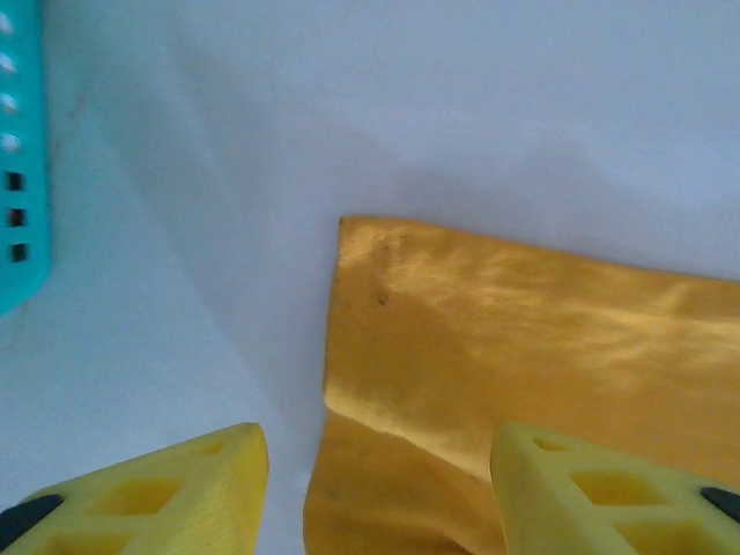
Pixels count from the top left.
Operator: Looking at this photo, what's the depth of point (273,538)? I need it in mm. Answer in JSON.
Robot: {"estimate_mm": 166}
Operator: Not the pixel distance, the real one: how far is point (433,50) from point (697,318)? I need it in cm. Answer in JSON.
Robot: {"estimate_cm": 10.8}
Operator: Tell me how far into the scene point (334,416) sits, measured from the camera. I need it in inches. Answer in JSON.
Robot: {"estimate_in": 5.9}
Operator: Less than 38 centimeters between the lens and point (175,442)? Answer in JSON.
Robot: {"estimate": true}
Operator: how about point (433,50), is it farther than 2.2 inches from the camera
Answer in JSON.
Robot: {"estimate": true}
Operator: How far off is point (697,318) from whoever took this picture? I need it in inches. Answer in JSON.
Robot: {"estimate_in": 5.1}
